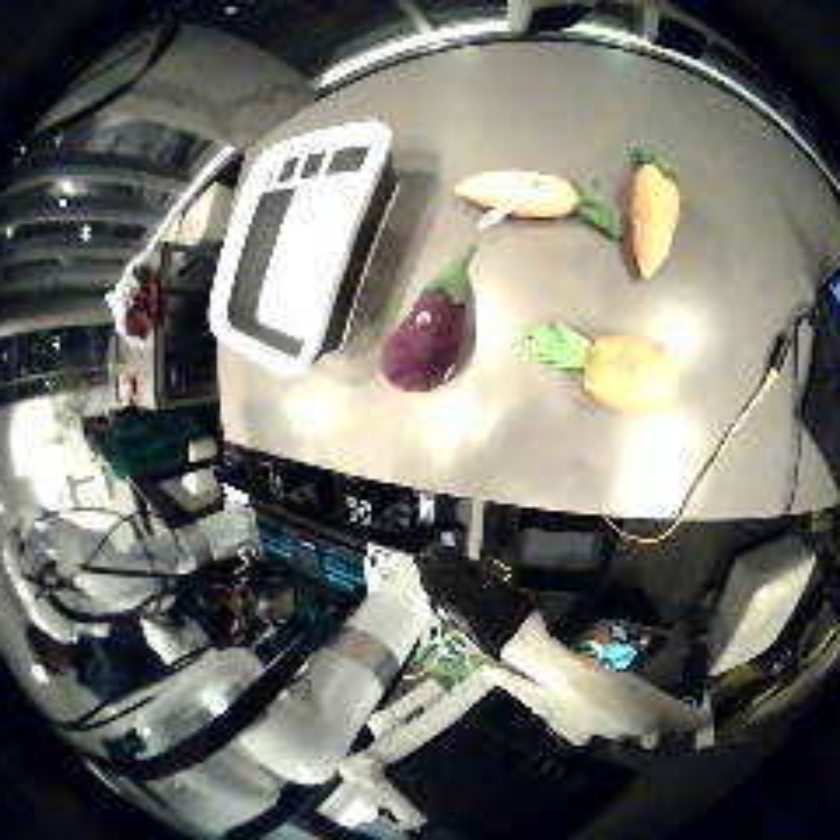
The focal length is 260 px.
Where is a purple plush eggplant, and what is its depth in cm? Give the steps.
Location: (421, 355)
Edge pixels: (415, 306), (464, 341)
Apparent size = √((464 - 415)² + (341 - 306)²) = 60 px
Physical size ≈ 7.0 cm
Distance from the camera = focal length · physical size / apparent size = 260 · 7.0 / 60 = 30.3 cm
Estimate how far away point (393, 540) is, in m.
0.411
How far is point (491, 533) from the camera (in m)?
1.073
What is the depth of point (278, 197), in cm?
38.0
